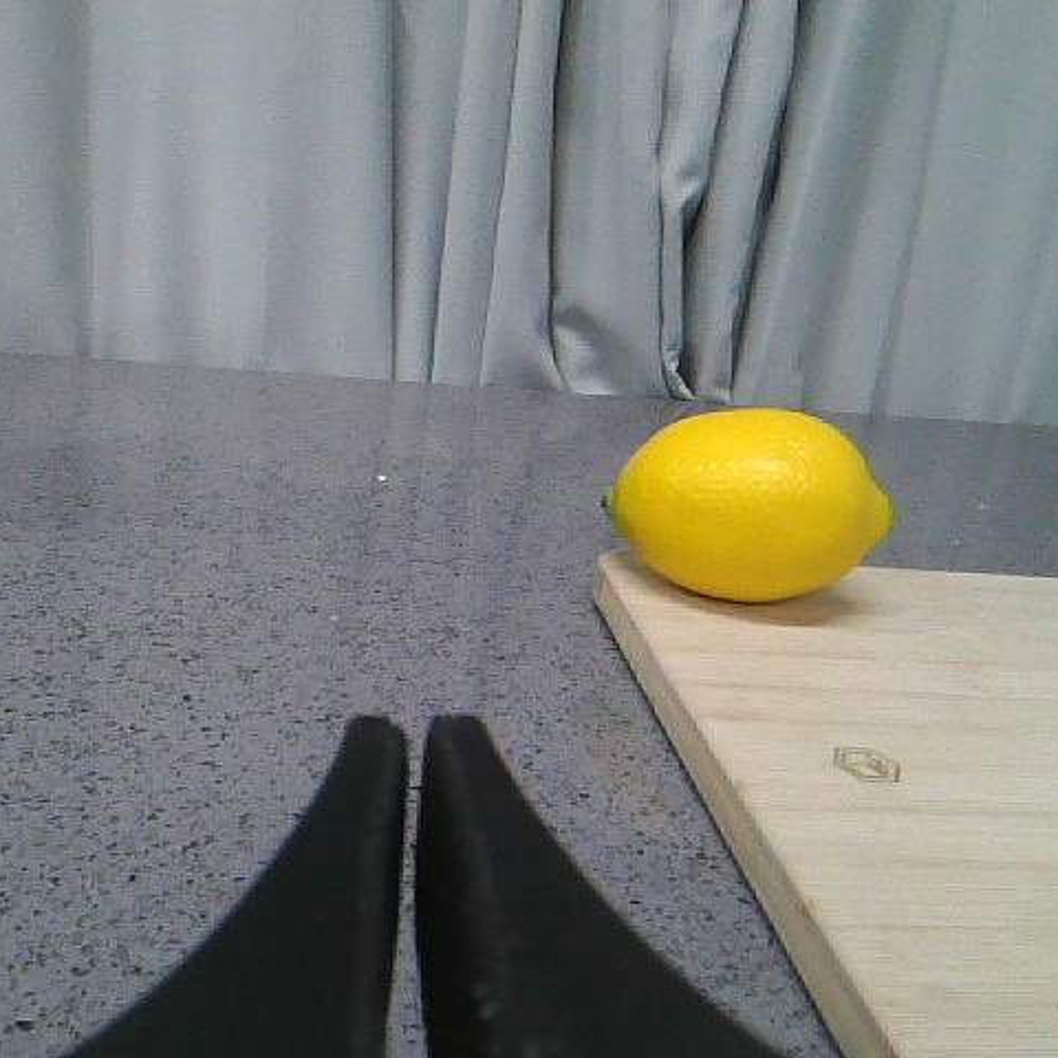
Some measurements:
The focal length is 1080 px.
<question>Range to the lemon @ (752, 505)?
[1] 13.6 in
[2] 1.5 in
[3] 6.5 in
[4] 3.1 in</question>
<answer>1</answer>
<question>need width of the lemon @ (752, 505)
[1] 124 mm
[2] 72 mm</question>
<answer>2</answer>
